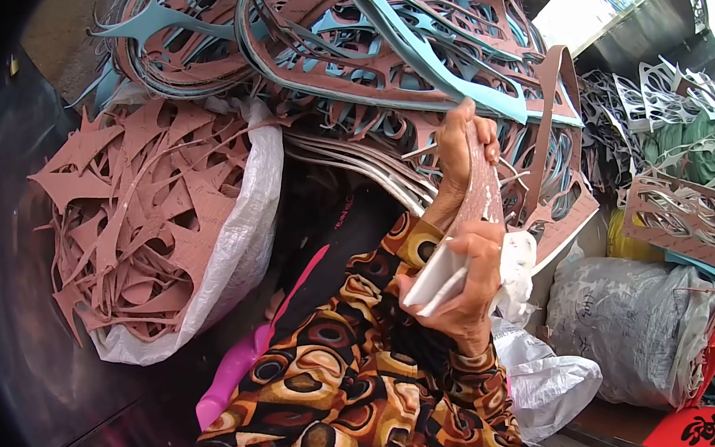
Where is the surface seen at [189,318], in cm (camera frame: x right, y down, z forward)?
(-21.4, 11.4, 28.5)

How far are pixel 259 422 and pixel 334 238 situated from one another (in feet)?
1.16

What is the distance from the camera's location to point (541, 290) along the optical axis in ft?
2.94

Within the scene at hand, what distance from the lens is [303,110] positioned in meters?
0.50

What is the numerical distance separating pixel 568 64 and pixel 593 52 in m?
0.95

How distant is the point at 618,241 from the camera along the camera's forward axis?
2.878 ft

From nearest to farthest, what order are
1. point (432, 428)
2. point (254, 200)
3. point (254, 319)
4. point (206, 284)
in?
point (432, 428)
point (206, 284)
point (254, 200)
point (254, 319)

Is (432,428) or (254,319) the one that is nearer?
(432,428)

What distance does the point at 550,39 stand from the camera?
120.7cm

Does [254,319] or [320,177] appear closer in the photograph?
[320,177]

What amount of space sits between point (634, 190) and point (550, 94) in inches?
17.93

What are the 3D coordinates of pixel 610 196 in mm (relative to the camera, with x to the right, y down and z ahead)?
(1248, -156, 950)

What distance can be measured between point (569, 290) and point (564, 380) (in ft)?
2.00

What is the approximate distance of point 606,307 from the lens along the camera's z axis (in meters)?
0.54

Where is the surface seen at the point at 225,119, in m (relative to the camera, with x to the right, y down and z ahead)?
(-0.245, -0.187, 0.440)

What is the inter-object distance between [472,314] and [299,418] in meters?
0.17

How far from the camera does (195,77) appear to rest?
1.018 ft

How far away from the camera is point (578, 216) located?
595mm

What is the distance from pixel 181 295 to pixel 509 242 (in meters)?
0.48

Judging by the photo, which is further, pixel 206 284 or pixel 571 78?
pixel 571 78

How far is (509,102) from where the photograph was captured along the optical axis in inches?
17.68

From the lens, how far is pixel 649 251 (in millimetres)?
591

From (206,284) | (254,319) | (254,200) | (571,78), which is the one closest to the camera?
(206,284)
